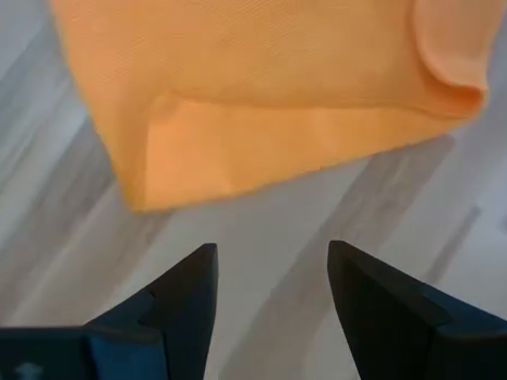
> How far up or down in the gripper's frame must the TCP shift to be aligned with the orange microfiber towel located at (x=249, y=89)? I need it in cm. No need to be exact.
4 centimetres up.
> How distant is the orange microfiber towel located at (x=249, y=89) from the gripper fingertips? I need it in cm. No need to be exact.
Roughly 15 centimetres.
